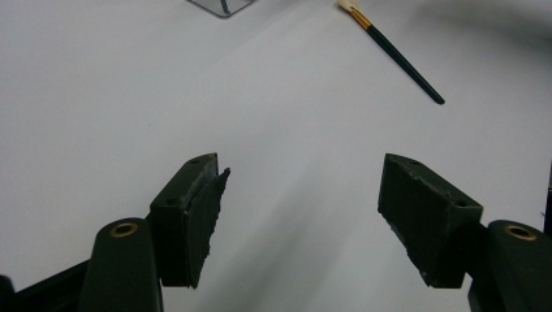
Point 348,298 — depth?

0.154 m

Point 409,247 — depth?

0.083 m

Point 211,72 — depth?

0.237 m

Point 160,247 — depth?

0.070 m

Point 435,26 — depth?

0.311 m

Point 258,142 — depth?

0.203 m

